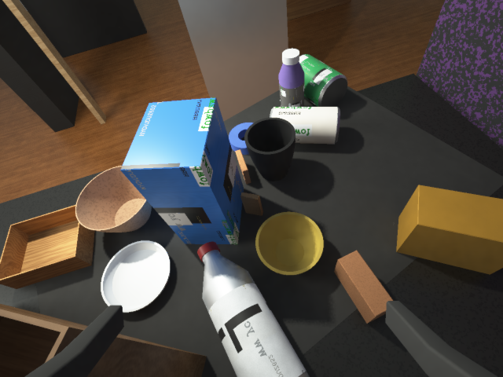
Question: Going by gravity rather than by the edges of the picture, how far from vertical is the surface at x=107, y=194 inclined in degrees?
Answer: 25°.

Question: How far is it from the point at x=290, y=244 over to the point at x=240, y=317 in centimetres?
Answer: 14.3 centimeters.

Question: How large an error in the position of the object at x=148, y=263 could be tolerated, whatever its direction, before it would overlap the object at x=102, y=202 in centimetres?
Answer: 2.2 centimeters.

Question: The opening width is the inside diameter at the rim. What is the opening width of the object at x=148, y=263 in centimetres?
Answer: 10.1 centimeters.

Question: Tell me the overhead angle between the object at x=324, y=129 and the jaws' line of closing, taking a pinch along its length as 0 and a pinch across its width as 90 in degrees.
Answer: 11°.

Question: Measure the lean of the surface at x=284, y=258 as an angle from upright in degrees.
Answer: 90°.

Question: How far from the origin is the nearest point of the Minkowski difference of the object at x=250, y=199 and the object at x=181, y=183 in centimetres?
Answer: 0.8 centimeters.

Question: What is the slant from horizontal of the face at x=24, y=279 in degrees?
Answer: 90°.

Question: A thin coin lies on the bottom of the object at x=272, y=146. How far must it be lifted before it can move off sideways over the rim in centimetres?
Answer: 8.1 centimeters.

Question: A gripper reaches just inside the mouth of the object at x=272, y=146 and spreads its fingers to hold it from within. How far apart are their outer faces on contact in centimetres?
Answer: 7.1 centimeters.

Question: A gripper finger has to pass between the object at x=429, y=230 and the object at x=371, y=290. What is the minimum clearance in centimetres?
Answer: 6.4 centimeters.

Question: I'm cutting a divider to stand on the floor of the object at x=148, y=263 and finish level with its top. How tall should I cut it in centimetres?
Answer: 1.3 centimeters.

